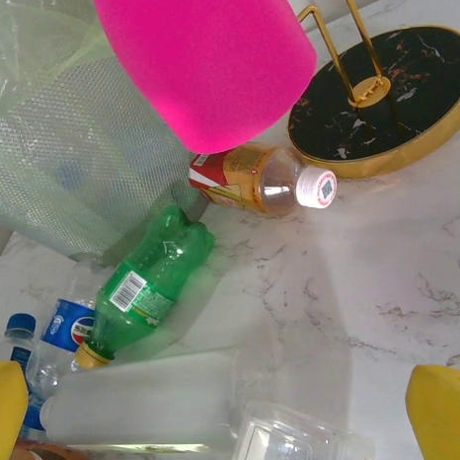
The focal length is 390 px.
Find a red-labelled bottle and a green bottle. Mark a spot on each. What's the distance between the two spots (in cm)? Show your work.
Red-labelled bottle: pixel (259, 183), depth ≈ 30.4 cm
Green bottle: pixel (150, 275), depth ≈ 32.7 cm
Difference across the image ≈ 11.6 cm
Depth difference = 32.7 − 30.4 = 2.3 cm
Straight-line distance = √(difference across the image² + depth difference²) = √(11.6² + 2.3²) = 11.8 cm
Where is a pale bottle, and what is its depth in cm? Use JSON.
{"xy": [146, 394], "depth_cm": 25.4}
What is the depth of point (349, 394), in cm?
23.3
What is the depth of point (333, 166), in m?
0.315
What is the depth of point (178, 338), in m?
0.338
